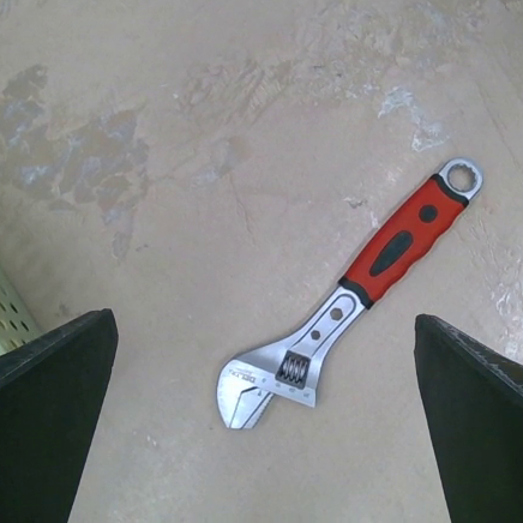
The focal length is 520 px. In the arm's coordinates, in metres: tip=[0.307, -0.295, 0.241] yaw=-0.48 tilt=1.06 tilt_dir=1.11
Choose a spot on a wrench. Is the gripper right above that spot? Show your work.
Wrench: pixel (276, 370)
Going straight down, the gripper lands at: (287, 341)
Gap right in the image ≈ -0.008 m
Gap up in the image ≈ -0.020 m
Image right, in the arm's axes = (cos(yaw), sin(yaw)) = (cos(-0.48), sin(-0.48)) = (0.887, -0.462)
Image up, in the arm's axes = (-sin(yaw), cos(yaw)) = (0.462, 0.887)
Move = gap right × image right + gap up × image up = -0.008 × (0.887, -0.462) + (-0.020) × (0.462, 0.887) = (-0.016, -0.014) m
New position = tip + move = (0.307, -0.295) + (-0.016, -0.014) = (0.291, -0.309) m
Distance to move = √((-0.016)² + (-0.014)²) = 0.021 m
Lined up (within 0.02 m)? 0.021 ≥ 0.02, so no
